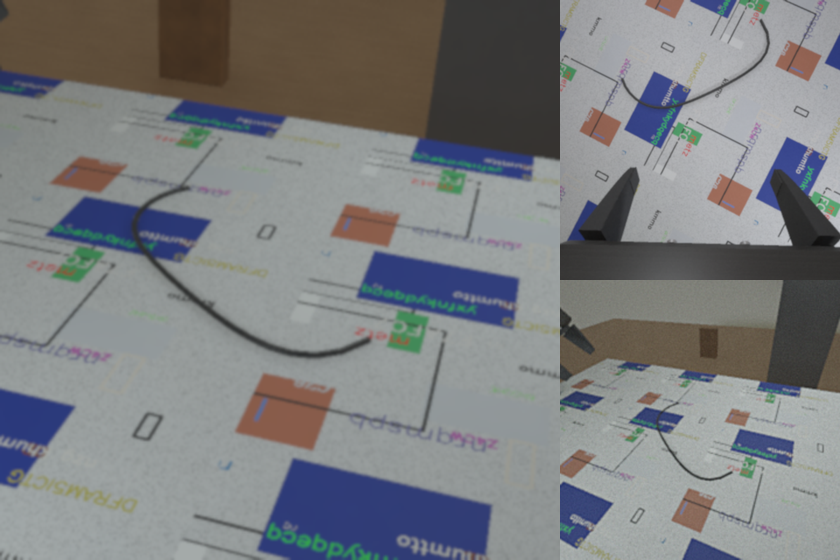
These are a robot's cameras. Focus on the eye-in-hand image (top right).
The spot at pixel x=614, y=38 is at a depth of 13.8 in.
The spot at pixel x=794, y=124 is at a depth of 13.4 in.
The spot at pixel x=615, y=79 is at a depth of 13.7 in.
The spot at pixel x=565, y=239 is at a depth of 13.3 in.
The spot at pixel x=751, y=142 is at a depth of 13.4 in.
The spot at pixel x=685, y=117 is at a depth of 13.5 in.
